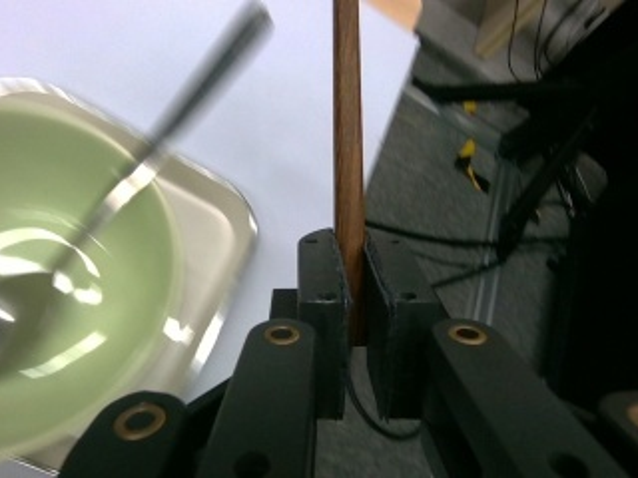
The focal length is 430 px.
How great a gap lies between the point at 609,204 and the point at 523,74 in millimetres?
573

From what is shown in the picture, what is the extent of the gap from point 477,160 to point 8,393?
1.28 metres

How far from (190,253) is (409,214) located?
3.063ft

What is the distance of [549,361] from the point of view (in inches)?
42.87

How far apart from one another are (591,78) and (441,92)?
36.5 cm

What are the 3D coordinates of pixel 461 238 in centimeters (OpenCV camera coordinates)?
(37.7, -0.3, 115.4)

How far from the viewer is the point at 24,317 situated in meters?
0.16

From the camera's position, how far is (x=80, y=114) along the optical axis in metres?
0.21

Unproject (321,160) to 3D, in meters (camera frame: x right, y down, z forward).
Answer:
(0.002, -0.051, 0.284)

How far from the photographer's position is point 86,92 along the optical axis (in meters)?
0.24

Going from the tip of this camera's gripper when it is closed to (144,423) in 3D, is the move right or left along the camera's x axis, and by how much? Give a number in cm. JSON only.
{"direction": "left", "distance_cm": 2.9}

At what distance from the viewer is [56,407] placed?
151 millimetres

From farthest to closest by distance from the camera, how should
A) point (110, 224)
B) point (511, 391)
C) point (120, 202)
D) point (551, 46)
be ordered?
point (551, 46) > point (110, 224) > point (120, 202) > point (511, 391)

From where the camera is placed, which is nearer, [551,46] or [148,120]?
[148,120]

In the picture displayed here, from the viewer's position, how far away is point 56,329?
182 mm

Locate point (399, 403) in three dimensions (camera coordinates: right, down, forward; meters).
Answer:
(0.015, 0.030, 0.080)

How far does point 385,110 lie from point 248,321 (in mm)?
189

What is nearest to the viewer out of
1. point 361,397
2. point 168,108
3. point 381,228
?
point 168,108

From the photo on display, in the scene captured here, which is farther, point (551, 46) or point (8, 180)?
point (551, 46)

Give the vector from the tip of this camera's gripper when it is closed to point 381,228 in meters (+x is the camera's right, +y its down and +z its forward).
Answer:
(0.146, -0.033, 0.946)

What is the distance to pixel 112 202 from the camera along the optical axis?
0.539ft

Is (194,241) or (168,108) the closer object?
(194,241)

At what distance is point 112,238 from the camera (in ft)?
0.62

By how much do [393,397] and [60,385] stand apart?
14.8 centimetres

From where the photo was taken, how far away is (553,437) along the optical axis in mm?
50

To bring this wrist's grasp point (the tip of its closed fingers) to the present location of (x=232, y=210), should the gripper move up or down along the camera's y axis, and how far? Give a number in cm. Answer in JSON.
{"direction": "up", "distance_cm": 2.2}

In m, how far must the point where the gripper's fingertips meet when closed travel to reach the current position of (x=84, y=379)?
0.12
